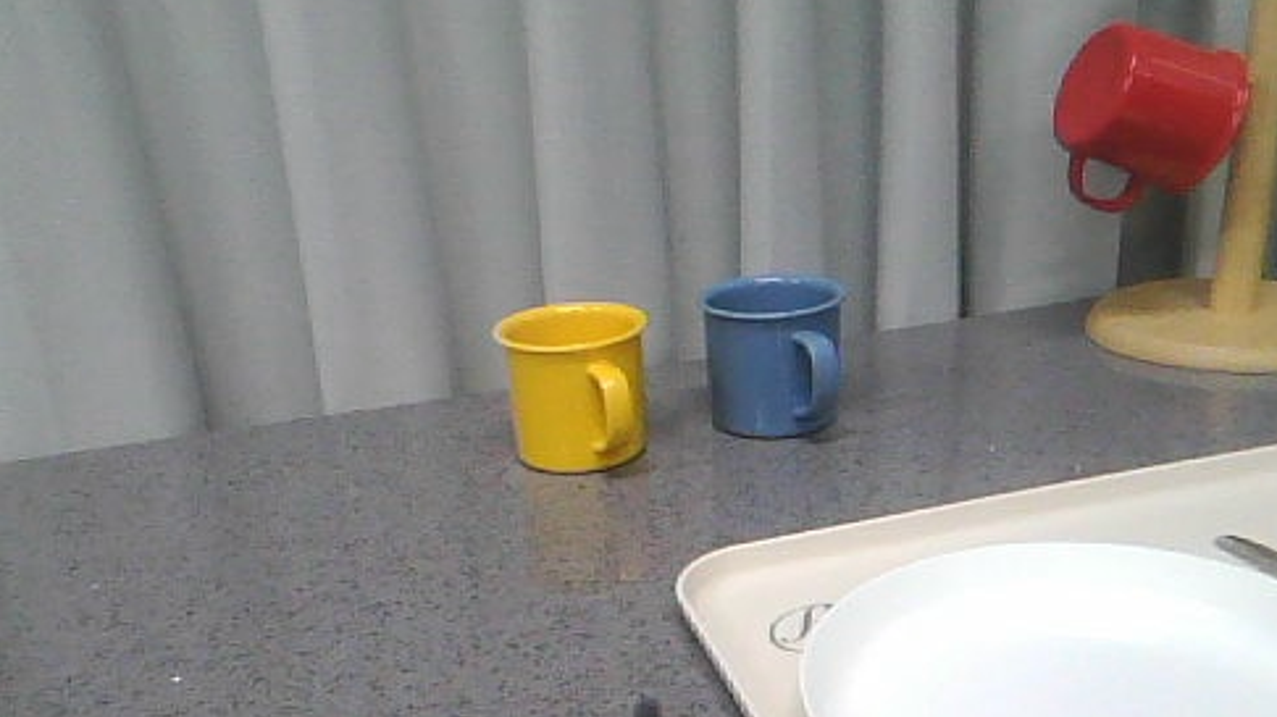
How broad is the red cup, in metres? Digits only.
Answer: 0.091
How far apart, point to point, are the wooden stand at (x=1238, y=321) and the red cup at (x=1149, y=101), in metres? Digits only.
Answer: 0.152
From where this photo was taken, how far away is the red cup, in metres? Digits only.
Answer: 0.650
